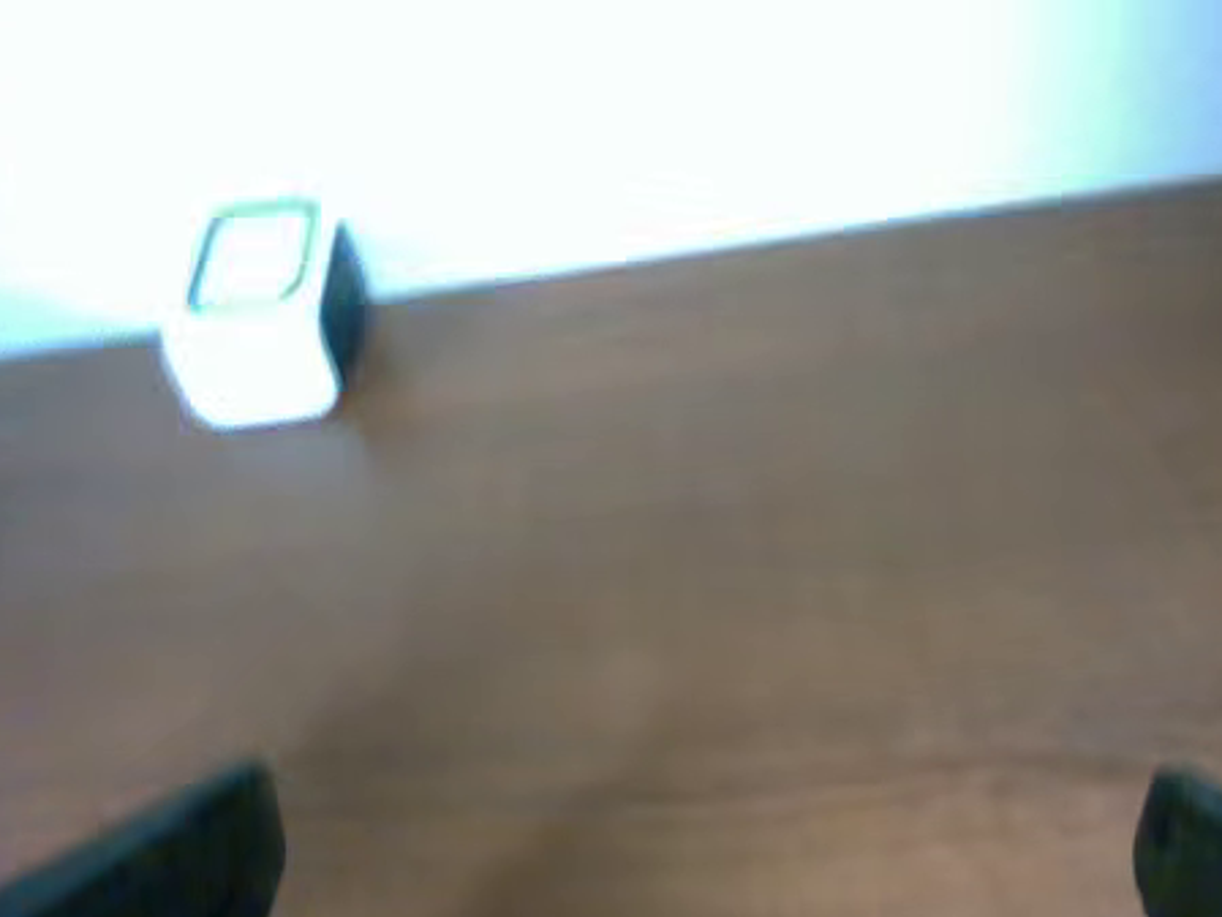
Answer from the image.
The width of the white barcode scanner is 115 mm.
